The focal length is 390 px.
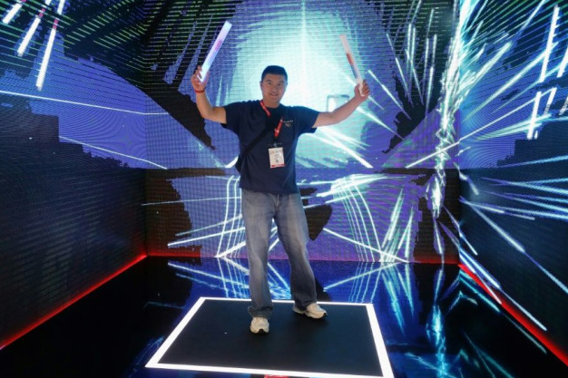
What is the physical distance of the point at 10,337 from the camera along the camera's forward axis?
2.42 metres

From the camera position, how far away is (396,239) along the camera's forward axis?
158 inches

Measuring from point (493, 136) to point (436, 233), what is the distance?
4.15 feet

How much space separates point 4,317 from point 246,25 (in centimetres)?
317

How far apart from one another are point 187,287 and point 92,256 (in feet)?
2.76

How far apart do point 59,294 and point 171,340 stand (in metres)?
1.06

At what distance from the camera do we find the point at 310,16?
3845 mm

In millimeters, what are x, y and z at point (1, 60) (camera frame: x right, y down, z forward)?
(-1708, -779, 2325)

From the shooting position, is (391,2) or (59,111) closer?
(59,111)

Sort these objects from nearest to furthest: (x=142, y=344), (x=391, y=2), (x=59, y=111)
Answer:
(x=142, y=344), (x=59, y=111), (x=391, y=2)

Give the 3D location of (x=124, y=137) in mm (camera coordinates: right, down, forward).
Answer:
(-1556, -507, 3794)

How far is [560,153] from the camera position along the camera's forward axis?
7.21ft

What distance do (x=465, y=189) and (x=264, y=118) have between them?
2.25 m

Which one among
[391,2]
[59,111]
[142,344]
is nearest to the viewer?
[142,344]

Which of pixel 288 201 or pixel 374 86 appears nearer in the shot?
pixel 288 201

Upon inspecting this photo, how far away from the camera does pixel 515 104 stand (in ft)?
8.71

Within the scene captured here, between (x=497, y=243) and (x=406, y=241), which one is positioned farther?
(x=406, y=241)

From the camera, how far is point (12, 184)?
242 centimetres

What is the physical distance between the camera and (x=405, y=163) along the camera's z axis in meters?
3.94

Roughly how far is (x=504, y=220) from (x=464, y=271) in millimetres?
1027

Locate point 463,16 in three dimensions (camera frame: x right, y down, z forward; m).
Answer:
(1.68, -1.62, 3.65)

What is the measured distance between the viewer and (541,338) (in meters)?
2.45

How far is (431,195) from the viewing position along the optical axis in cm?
395
